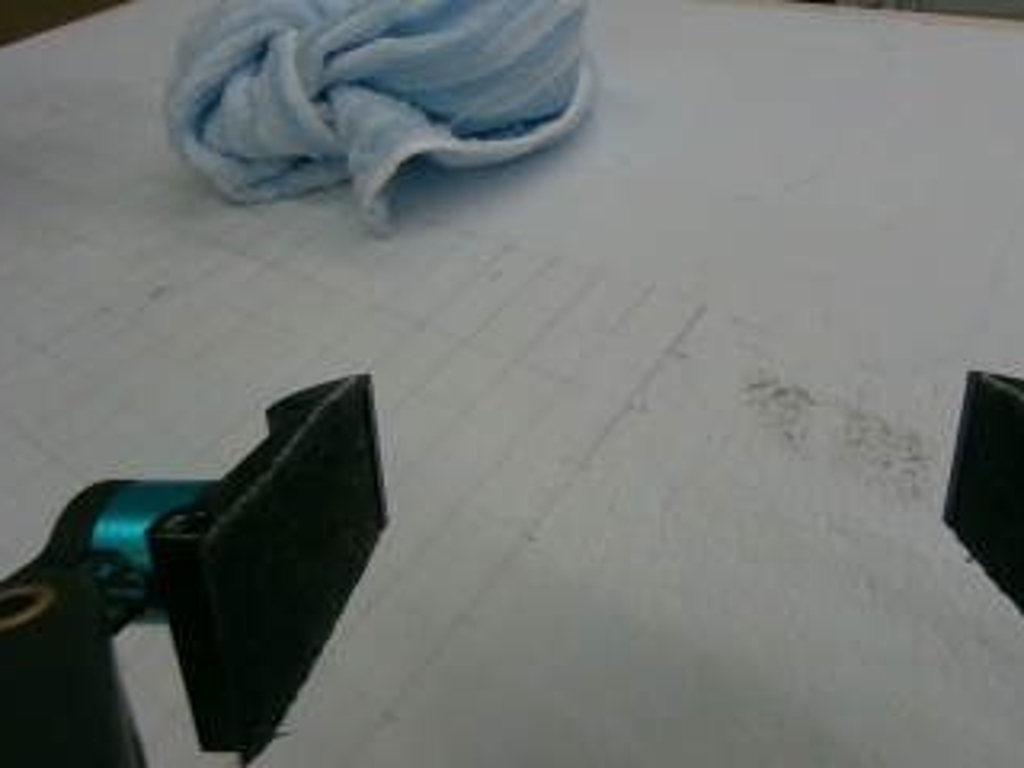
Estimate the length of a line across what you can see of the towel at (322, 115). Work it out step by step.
True size ≈ 16.6 cm
Edge pixels: (168, 115), (584, 115)
Size in pixels = 584 - 168 = 416 px
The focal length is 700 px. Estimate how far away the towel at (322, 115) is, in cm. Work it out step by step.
Distance from the camera = focal length · true size / size in pixels = 700 · 16.6 / 416 = 27.9 cm
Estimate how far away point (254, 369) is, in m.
0.218
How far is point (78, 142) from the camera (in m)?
0.366
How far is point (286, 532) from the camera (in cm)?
7.5
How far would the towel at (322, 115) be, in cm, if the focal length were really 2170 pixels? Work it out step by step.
Distance from the camera = focal length · true size / size in pixels = 2170 · 16.6 / 416 = 86.6 cm
